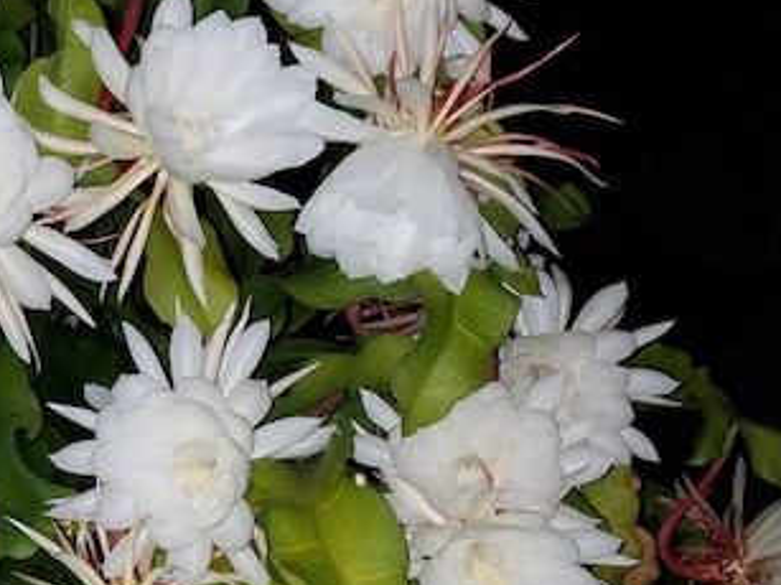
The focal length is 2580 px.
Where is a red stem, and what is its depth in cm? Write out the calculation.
Location: (675, 522)
Endpoints: (670, 571), (716, 459)
Size in the image = √((716 − 670)² + (571 − 459)²) = 121 px
True size ≈ 8.7 cm
Distance from the camera = focal length × true size / size in the image = 2580 × 8.7 / 121 = 185.5 cm
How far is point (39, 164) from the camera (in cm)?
150.6
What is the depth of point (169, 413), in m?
1.530
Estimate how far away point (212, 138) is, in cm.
150.1
